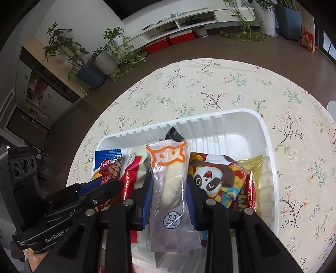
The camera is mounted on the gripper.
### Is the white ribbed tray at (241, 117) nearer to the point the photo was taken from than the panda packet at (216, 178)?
No

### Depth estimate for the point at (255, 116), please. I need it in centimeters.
12.1 cm, roughly.

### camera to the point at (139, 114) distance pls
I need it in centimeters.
Around 25.4 cm.

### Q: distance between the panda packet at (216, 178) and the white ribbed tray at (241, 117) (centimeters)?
It's about 8.5 cm.

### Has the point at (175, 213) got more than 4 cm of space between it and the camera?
Yes

